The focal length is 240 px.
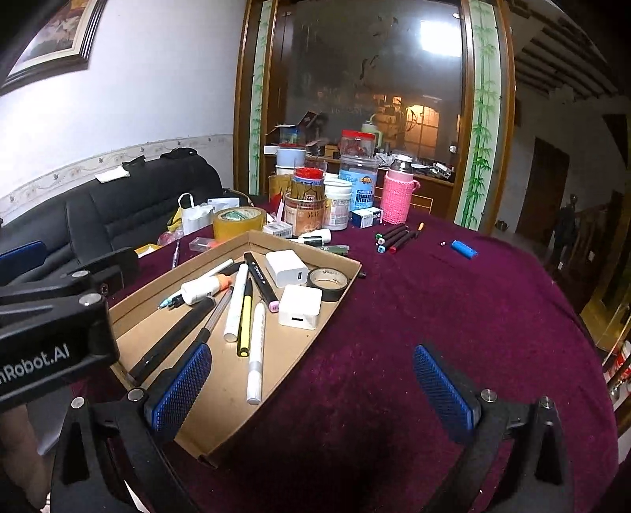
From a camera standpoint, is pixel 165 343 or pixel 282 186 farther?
pixel 282 186

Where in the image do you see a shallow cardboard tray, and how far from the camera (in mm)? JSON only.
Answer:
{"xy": [221, 418], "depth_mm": 164}

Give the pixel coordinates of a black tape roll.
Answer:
(328, 282)

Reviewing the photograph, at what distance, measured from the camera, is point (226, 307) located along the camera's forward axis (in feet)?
0.94

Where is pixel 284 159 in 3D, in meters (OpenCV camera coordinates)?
(-0.063, -0.266, 0.530)

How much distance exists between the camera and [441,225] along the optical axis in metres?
0.66

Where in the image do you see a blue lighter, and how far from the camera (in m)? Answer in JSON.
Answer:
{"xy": [464, 249], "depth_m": 0.488}

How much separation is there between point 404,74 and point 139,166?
1600 millimetres

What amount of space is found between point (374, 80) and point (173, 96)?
1.26m

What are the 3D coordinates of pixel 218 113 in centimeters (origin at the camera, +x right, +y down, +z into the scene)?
(-69.3, -117.9, 143.4)

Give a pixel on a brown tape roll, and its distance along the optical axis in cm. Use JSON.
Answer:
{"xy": [239, 223], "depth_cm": 41.5}

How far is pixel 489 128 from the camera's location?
3.027ft

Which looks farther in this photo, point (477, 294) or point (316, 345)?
point (477, 294)

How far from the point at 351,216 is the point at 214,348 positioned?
45.2 cm

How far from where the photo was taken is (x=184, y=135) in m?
1.29

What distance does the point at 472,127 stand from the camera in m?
0.96

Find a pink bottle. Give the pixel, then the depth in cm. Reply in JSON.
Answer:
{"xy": [398, 197], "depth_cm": 56.7}

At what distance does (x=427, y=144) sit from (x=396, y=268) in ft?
3.88

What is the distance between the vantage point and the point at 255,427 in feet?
0.54

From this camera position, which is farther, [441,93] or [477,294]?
[441,93]

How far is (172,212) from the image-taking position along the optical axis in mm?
1144

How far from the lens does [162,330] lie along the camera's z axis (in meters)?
0.24
